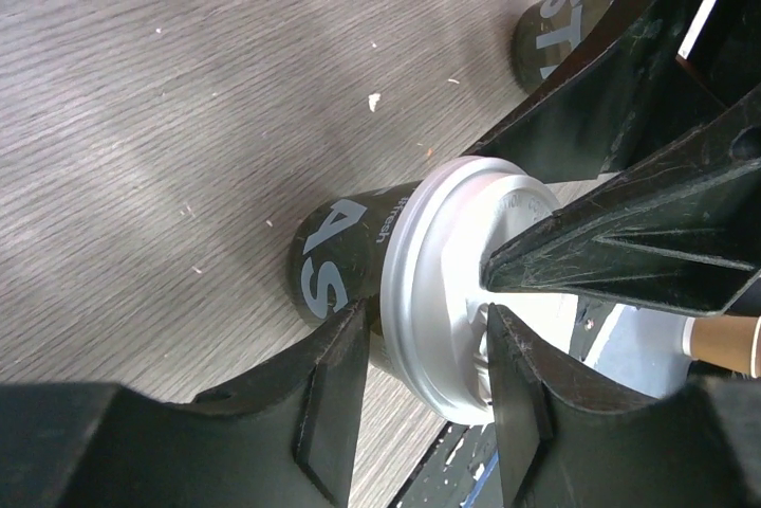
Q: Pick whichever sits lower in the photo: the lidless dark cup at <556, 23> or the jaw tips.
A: the jaw tips
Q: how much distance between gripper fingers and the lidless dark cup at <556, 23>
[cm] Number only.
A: 21.6
